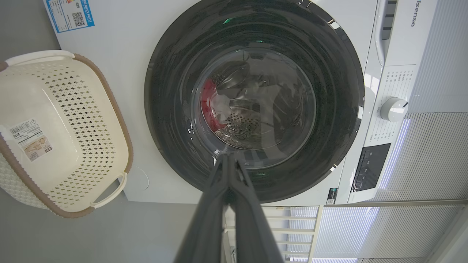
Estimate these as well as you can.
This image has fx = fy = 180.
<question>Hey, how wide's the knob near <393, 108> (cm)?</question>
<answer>5 cm</answer>
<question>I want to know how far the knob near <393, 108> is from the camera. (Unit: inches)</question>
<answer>14 in</answer>
